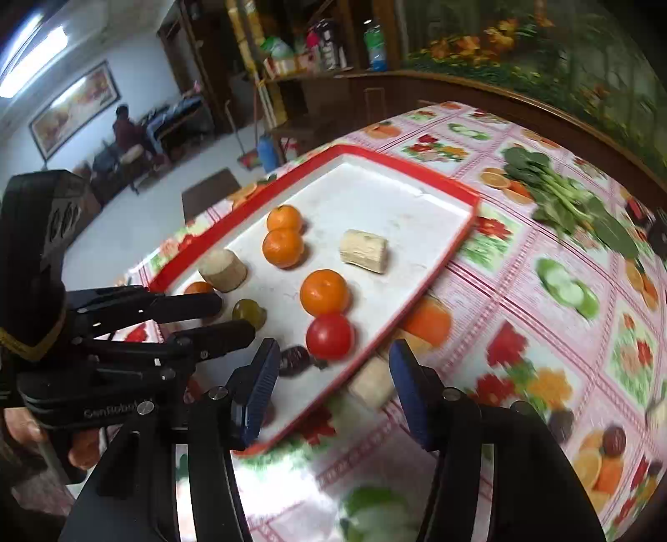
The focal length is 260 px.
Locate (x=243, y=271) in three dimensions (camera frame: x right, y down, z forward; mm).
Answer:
(-81, -6, 228)

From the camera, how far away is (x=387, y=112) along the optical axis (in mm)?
1197

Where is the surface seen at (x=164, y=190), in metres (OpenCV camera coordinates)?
(-1.874, -0.984, 2.316)

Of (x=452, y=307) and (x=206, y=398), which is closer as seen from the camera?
(x=206, y=398)

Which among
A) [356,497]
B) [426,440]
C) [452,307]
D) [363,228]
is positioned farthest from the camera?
[363,228]

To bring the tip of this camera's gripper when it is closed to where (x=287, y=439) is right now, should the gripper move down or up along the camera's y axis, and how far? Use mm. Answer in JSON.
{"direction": "down", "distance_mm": 72}

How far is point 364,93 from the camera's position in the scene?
1122 millimetres

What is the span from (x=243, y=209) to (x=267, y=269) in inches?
3.33

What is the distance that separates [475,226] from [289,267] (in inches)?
7.48

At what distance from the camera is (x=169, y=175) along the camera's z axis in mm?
2566

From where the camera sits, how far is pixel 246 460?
137 mm

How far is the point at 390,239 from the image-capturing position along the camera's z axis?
233mm

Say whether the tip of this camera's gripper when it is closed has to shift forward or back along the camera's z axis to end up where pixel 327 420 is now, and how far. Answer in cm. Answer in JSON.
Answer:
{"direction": "forward", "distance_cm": 2.1}

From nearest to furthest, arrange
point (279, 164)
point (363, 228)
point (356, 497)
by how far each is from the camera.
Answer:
point (356, 497) < point (363, 228) < point (279, 164)

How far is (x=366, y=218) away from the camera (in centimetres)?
25.5

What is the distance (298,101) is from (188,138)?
7.813 ft

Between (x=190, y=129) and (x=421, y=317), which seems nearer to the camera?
(x=421, y=317)

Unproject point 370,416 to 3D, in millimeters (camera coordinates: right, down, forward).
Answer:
(25, 90, 148)

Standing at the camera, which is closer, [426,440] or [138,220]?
[426,440]

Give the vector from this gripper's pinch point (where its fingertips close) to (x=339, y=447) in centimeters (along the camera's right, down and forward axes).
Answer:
(0.4, 7.1, 0.9)

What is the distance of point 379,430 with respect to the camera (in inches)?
5.56

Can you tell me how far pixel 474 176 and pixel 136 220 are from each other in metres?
2.906

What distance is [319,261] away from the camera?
0.231 metres

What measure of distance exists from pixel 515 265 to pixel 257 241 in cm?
25.9

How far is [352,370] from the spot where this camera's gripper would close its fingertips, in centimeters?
2.8

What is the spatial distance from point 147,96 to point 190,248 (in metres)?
4.707

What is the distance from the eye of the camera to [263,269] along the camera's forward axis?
0.235 meters
